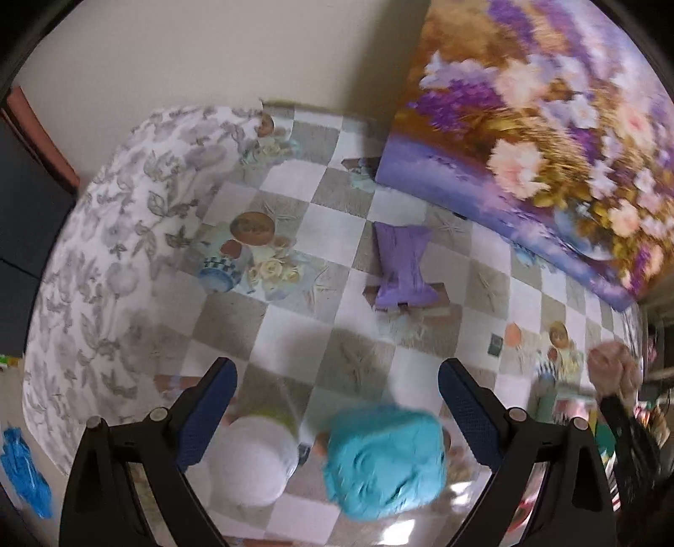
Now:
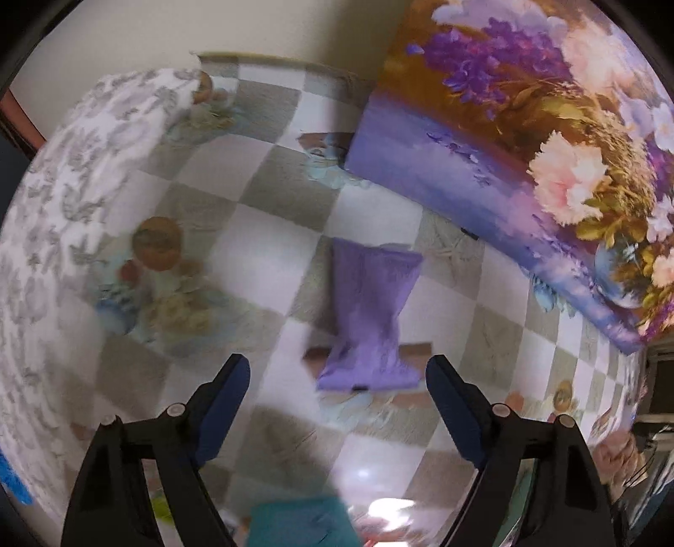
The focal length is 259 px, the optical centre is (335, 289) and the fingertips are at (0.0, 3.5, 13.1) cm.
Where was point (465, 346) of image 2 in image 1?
[466, 286]
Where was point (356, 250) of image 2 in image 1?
[389, 228]
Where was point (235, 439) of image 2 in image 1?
[317, 356]
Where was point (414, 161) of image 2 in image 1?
[417, 171]
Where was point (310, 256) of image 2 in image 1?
[361, 232]
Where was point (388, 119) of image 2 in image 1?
[400, 147]
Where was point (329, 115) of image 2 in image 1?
[360, 146]
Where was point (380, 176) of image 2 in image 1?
[398, 183]
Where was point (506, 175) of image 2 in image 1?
[475, 173]
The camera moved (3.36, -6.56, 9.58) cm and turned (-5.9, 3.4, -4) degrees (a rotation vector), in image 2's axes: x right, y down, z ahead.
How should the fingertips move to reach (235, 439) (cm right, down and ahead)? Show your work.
Same point in image 1: (317, 356)
Lens distortion: too large to triangulate
Depth by eye ≈ 14.5 cm
Right of the camera ≈ -6.9 cm
Down from the camera ≈ 10.3 cm
Offset = (right, down, depth) - fingertips = (-6.9, 10.3, 14.5) - (0.0, 3.5, 13.1) = (-6.9, 6.8, 1.4) cm
Between the fingers? no
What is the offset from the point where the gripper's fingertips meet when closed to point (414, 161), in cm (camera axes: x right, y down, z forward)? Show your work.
Same point in image 1: (417, 171)
Lens distortion: too large to triangulate
Depth by eye ≈ 16.0 cm
Right of the camera ≈ 5.5 cm
Down from the camera ≈ -9.0 cm
Offset = (right, down, depth) - fingertips = (5.5, -9.0, 16.0) - (0.0, 3.5, 13.1) = (5.5, -12.5, 2.9) cm
Between the fingers? no
